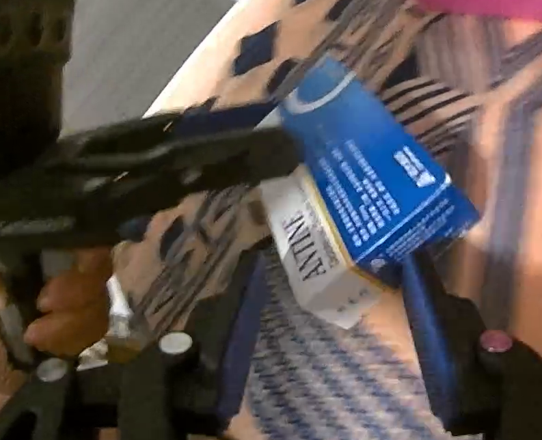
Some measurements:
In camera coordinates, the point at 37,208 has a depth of 11.7 centimeters.
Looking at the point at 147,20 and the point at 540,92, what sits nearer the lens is the point at 540,92.
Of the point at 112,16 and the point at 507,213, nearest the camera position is the point at 507,213.
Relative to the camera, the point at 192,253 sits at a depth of 24.4 centimeters.
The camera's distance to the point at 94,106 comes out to 127.8 centimeters.
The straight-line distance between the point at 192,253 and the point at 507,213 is 17.5 centimeters.
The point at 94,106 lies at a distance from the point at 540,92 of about 138.1 centimeters.
